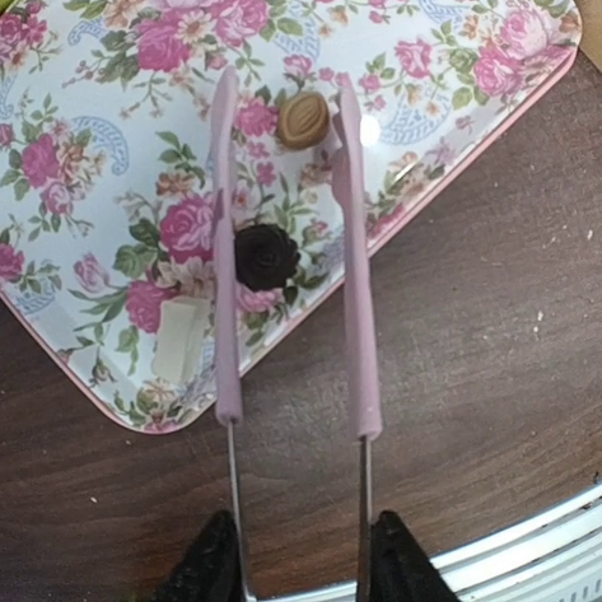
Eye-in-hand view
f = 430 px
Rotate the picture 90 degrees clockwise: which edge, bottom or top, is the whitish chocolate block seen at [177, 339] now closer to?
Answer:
top
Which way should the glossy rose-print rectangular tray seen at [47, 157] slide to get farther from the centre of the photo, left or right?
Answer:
left
